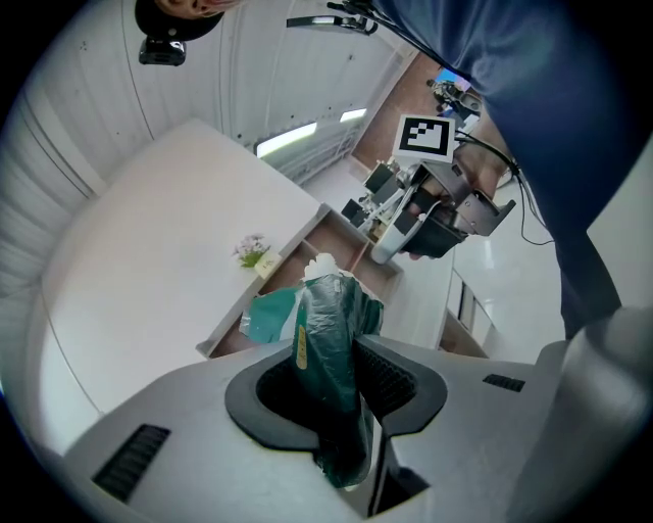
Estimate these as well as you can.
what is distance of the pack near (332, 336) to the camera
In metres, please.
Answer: Roughly 0.088 m.
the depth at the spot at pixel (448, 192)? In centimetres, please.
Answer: Close to 12.6 cm.
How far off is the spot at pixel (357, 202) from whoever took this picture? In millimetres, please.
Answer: Estimated at 3511 mm.
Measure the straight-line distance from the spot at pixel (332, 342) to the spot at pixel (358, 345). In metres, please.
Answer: About 0.021 m, straight-line.
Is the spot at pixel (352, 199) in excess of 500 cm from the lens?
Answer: No.
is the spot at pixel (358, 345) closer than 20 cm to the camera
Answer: Yes.
